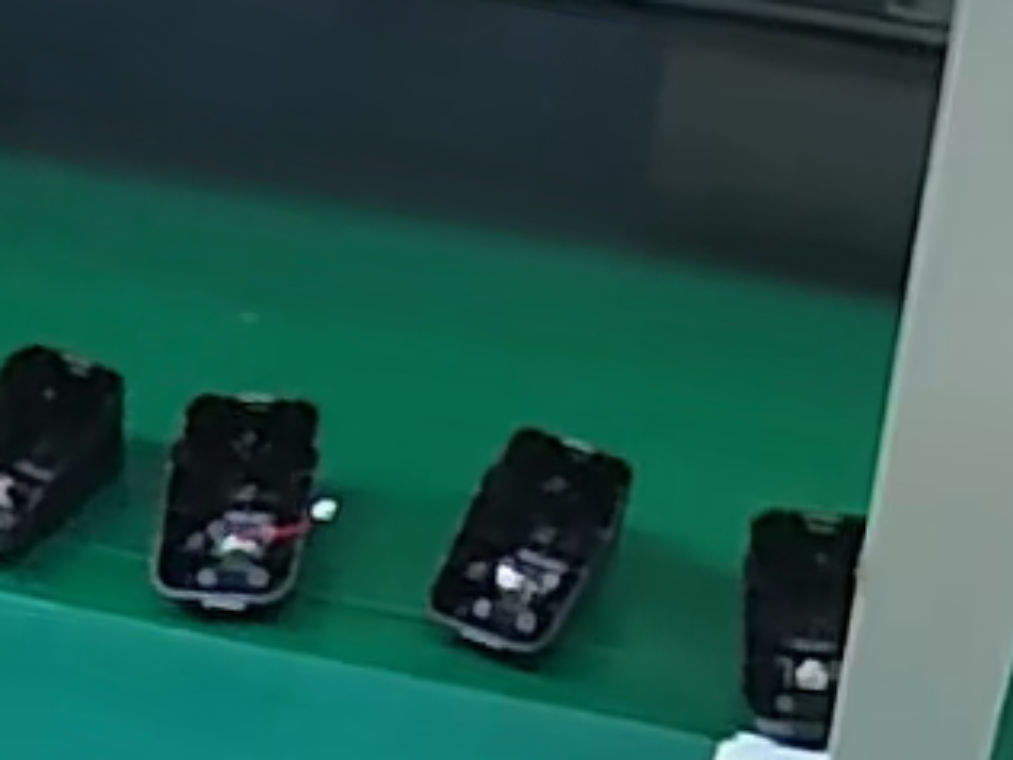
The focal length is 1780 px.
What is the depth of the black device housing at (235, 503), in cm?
59.0
